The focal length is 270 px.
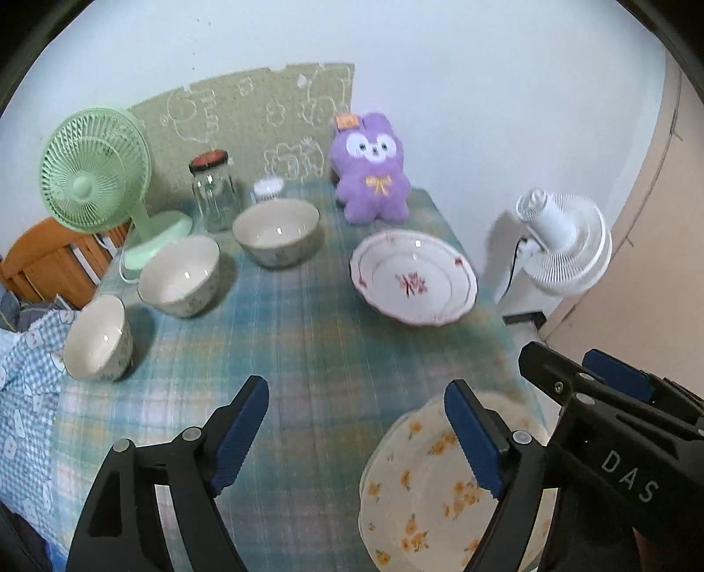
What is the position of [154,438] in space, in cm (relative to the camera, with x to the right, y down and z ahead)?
(-23.0, 15.1, 22.0)

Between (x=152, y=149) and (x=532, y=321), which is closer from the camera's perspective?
(x=152, y=149)

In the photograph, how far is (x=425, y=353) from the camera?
1.020 ft

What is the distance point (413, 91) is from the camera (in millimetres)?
397

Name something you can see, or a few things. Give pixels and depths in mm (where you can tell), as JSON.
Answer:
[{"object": "purple plush toy", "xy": [372, 176], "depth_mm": 417}, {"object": "green desk fan", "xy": [94, 176]}, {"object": "glass jar", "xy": [214, 191]}, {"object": "orange chair", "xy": [48, 264]}]

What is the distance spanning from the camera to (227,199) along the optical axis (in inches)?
15.70

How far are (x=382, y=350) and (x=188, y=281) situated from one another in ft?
0.94

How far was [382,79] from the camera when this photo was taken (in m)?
0.38

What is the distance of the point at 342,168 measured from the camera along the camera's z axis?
431 millimetres

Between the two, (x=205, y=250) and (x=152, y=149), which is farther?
(x=152, y=149)

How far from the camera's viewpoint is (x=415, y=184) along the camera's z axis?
576mm

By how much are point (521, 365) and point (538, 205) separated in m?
0.54

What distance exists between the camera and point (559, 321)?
105.0cm

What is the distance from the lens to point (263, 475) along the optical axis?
21.6cm

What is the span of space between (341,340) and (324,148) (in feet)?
1.31

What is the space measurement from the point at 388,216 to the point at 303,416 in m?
0.35

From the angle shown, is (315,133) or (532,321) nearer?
(315,133)

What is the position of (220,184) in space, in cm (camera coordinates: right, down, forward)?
(-22.1, -20.1, 37.2)
